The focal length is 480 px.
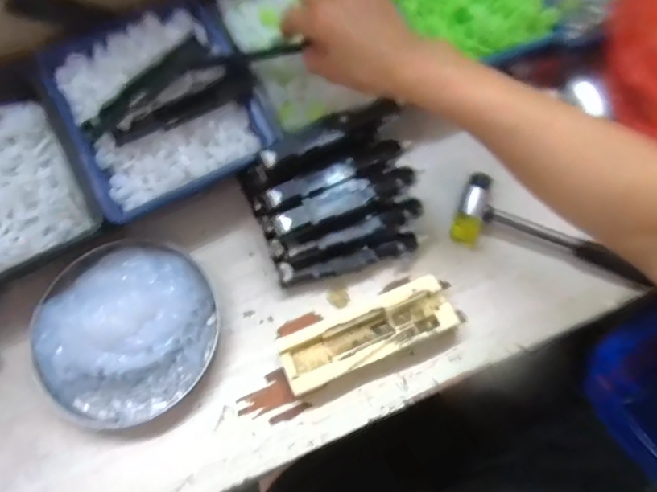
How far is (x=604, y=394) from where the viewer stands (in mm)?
815

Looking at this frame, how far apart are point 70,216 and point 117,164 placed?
0.058 meters

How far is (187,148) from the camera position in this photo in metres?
0.400

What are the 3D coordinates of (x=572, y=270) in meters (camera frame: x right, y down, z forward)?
(0.211, 0.021, 0.418)

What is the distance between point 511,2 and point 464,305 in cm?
27.9

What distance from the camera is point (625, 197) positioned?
0.288 metres

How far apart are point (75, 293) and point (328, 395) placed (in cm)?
21.7

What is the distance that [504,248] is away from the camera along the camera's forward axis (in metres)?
0.425

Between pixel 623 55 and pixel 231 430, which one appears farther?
pixel 623 55

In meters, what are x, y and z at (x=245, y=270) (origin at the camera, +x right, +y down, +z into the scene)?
(-0.071, 0.021, 0.413)

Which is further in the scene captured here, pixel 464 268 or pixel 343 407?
pixel 464 268

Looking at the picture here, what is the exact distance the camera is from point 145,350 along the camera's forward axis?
374 millimetres

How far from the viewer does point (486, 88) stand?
309 millimetres

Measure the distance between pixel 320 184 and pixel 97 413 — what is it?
0.247 m

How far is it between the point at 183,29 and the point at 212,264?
0.202 m

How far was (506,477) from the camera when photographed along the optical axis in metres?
0.444

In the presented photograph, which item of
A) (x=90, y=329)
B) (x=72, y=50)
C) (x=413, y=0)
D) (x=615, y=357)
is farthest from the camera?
(x=615, y=357)

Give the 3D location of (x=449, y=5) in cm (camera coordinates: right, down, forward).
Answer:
(11.3, -22.5, 45.0)

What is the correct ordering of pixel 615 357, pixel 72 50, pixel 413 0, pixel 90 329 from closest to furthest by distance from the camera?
pixel 90 329
pixel 72 50
pixel 413 0
pixel 615 357

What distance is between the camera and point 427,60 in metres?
0.322

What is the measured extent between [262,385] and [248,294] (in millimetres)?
76

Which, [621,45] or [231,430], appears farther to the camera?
[621,45]

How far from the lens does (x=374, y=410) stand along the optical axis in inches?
14.81
